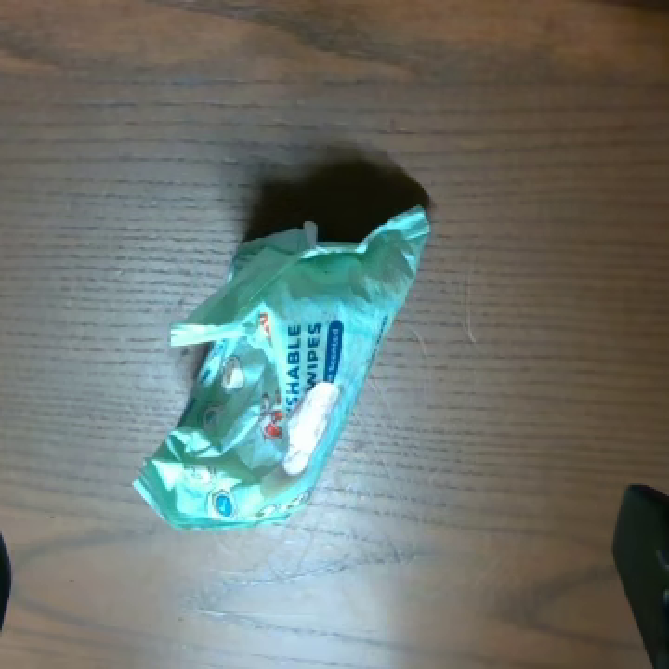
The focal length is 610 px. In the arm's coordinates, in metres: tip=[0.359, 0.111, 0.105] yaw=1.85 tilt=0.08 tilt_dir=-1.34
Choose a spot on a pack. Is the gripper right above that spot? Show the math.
Pack: at (281, 381)
Spot straight below the gripper: (314, 355)
Offset right in the picture ≈ -0.008 m
Offset up in the picture ≈ -0.007 m
Picture right, in the arm's axes = (cos(yaw), sin(yaw)) = (cos(1.85), sin(1.85)) = (-0.276, 0.961)
Picture up, in the arm's axes = (-sin(yaw), cos(yaw)) = (-0.961, -0.276)
Move = offset right × picture right + offset up × picture up = -0.008 × (-0.276, 0.961) + (-0.007) × (-0.961, -0.276) = (0.009, -0.006) m
Target = tip + move = (0.359, 0.111) + (0.009, -0.006) = (0.368, 0.105) m
Distance to move = √(0.009² + (-0.006)²) = 0.011 m
Lined up (within 0.02 m)? 0.011 < 0.02, so yes
